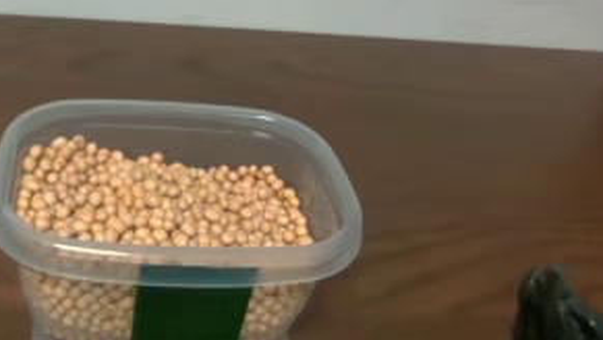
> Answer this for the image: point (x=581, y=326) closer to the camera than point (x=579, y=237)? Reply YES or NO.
YES.
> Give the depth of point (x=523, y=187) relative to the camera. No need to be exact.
The distance between the lens and point (x=523, y=187) is 0.51 m.
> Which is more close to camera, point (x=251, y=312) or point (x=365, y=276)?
Point (x=251, y=312) and point (x=365, y=276) differ in depth, and the closer of them is point (x=251, y=312).
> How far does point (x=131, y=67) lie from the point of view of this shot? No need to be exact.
Point (x=131, y=67) lies at roughly 0.53 m from the camera.
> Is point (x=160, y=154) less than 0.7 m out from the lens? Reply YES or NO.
YES.
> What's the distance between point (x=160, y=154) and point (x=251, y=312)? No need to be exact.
Measured in 3D, the distance from point (x=160, y=154) to point (x=251, y=312) is 0.10 m.
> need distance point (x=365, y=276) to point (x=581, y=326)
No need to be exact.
Point (x=365, y=276) and point (x=581, y=326) sit about 0.30 m from each other.
